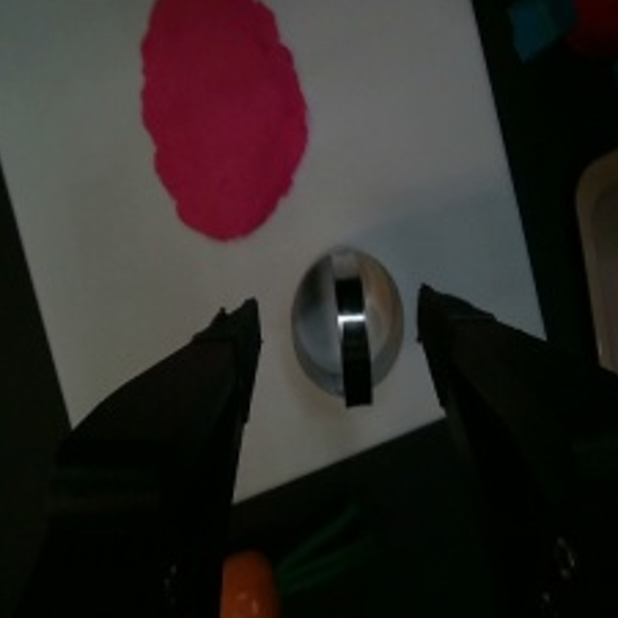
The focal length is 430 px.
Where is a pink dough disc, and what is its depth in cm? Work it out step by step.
Location: (223, 108)
Edge pixels: (143, 119), (298, 81)
Size in pixels = sqrt((298 - 143)^2 + (119 - 81)^2) = 160 px
Actual size: about 8.8 cm
Depth = focal length * actual size / size in pixels = 430 * 8.8 / 160 = 23.7 cm
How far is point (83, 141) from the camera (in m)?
0.240
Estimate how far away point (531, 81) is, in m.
0.245
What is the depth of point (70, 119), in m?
0.239
